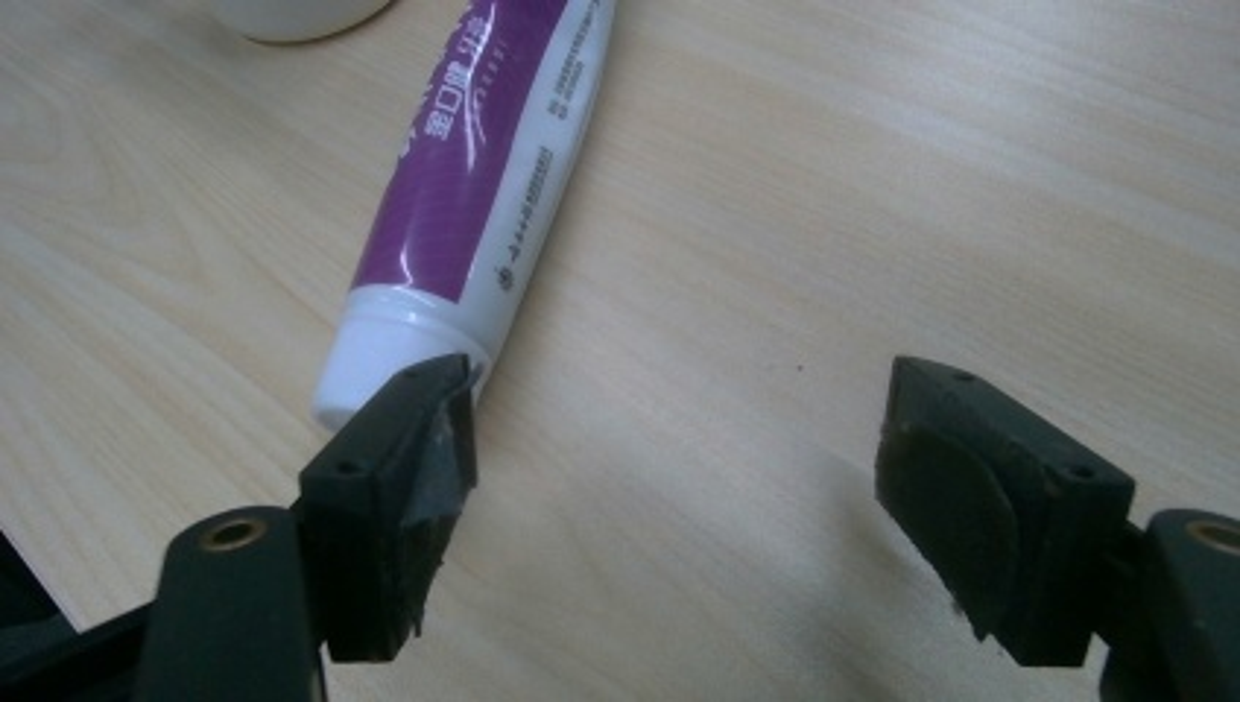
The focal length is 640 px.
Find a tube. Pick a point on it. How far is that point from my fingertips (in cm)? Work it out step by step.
Where the fingertips would meet: at (669, 387), depth ≈ 11.2 cm
Tube: at (484, 165), depth ≈ 12.8 cm
Forward = object depth − fingertip depth = 12.8 − 11.2 = 1.6 cm
Right of the fingertips ≈ -3.6 cm
Down from the fingertips ≈ -4.4 cm
Distance = √(forward² + right² + down²) = √(1.6² + (-3.6)² + (-4.4)²) = 5.9 cm
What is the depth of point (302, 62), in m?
0.194
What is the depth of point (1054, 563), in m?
0.066
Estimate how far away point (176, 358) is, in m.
0.147
